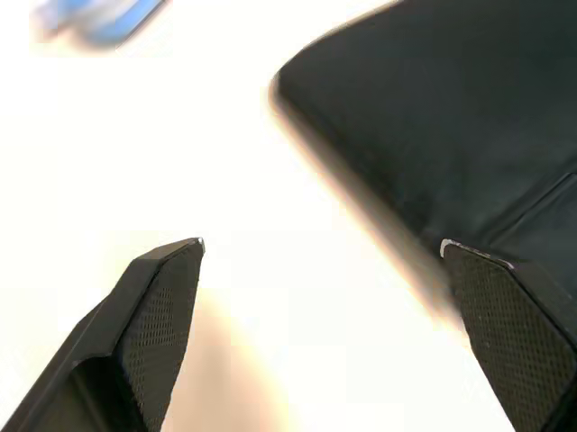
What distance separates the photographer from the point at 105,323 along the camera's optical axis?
0.061 metres

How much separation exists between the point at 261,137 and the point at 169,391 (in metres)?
0.240

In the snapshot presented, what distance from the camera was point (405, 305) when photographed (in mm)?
211

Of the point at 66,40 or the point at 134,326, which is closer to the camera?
the point at 134,326

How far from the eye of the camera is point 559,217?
190 mm

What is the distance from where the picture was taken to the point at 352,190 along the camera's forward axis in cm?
24.5

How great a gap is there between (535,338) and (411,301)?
152mm

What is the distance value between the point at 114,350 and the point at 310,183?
0.218 meters

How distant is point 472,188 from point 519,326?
151 mm

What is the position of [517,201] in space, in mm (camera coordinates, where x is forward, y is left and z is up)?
(197, -128, 8)

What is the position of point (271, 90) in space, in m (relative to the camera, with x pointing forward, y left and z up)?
(0.303, 0.015, 0.107)

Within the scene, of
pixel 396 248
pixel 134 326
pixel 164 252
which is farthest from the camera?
pixel 396 248

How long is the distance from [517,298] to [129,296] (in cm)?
7.6

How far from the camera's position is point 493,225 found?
19.2 cm

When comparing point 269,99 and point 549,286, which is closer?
point 549,286

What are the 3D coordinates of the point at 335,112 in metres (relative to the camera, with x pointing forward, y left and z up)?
(0.256, -0.034, 0.074)

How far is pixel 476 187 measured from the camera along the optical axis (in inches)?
8.00

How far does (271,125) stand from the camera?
0.298m

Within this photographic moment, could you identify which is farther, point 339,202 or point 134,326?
point 339,202

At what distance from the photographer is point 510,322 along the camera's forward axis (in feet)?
0.238

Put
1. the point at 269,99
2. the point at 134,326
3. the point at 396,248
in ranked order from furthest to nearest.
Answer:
1. the point at 269,99
2. the point at 396,248
3. the point at 134,326

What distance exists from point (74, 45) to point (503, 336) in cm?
44.5

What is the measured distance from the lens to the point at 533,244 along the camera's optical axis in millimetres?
185
